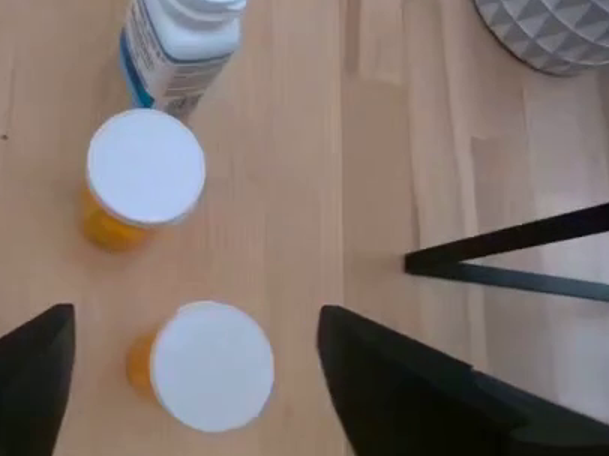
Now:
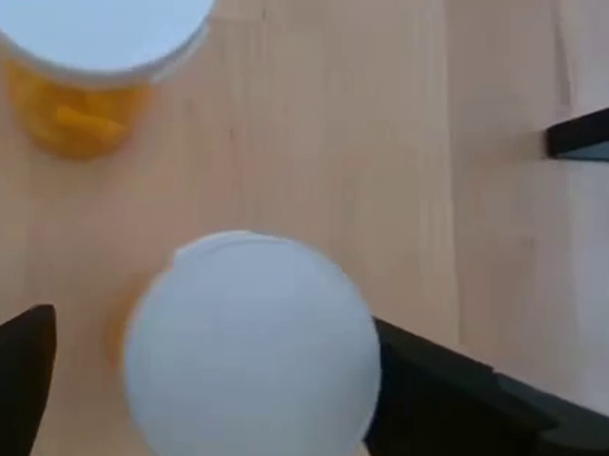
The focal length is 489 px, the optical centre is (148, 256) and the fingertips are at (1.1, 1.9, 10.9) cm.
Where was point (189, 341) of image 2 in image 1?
[186, 353]
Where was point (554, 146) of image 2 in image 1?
[409, 265]
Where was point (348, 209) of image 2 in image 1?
[277, 296]
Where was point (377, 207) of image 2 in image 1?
[294, 296]
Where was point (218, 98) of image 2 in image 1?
[201, 225]
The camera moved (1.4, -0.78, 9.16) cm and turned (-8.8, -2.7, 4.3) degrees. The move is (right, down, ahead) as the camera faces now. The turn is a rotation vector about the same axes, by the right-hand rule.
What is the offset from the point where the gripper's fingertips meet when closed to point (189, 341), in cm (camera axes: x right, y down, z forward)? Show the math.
In image 1: (186, 353)
Lens distortion: small
With the camera's turn undone = (186, 353) rotated by (8.8, 2.7, -4.3) degrees = (213, 273)
Shift in y = 273 − 341 = -68 px
Pixels from centre = 273 − 256 = 17 px
Depth = (focal length × move down − pixels from centre × move ahead) ÷ shift = (489 × (-0.78) − 17 × 9.16) ÷ (-68) = (-381.42 − 155.72) ÷ (-68) = -537.14 ÷ (-68) = 7.9 cm
Right of the camera = (x − centre x) × depth ÷ focal length = (189 − 148) × 7.9 ÷ 489 = 0.7 cm
Down from the camera = (y − centre y) × depth ÷ focal length = (341 − 256) × 7.9 ÷ 489 = 1.4 cm
From the fingertips = (right, down, depth) − fingertips = (0.7, 1.4, 7.9) − (1.1, 1.9, 10.9) = (-0.4, -0.5, -3.0) cm
Would the fingertips close on that exact spot? maybe
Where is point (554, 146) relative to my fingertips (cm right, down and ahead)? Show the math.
In image 1: (409, 265)
Lens distortion: small
With the camera's turn undone = (409, 265) rotated by (8.8, 2.7, -4.3) degrees = (440, 167)
Shift in x = 440 − 554 = -114 px
Pixels from centre = 440 − 148 = 292 px
Depth = (focal length × move right − pixels from centre × move ahead) ÷ shift = (489 × 1.4 − 292 × 9.16) ÷ (-114) = (684.6 − 2674.72) ÷ (-114) = -1990.12 ÷ (-114) = 17.5 cm
Right of the camera ≈ 14.8 cm
Down from the camera ≈ -4.0 cm
From the fingertips = (right, down, depth) − fingertips = (14.8, -4.0, 17.5) − (1.1, 1.9, 10.9) = (13.7, -5.9, 6.6) cm
Would the fingertips close on that exact spot? no
